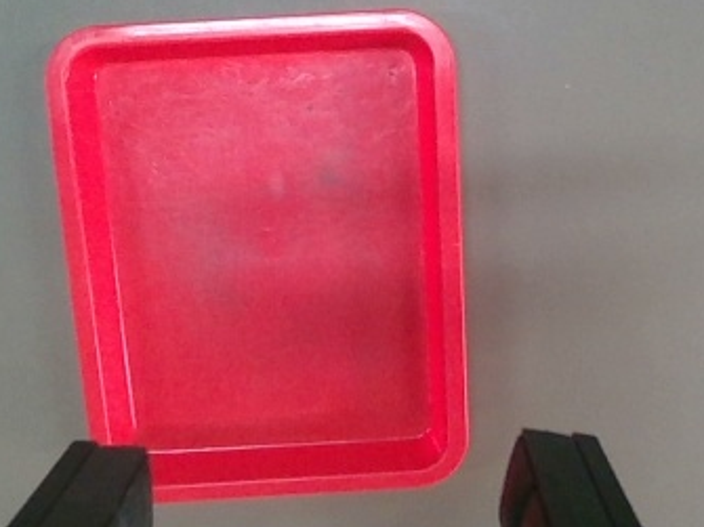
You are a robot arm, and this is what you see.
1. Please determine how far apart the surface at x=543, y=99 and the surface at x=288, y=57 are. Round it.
About 18cm
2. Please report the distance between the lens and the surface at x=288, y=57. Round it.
About 54cm
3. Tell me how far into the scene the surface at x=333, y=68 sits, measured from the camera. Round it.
About 54cm
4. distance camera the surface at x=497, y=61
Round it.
About 54cm
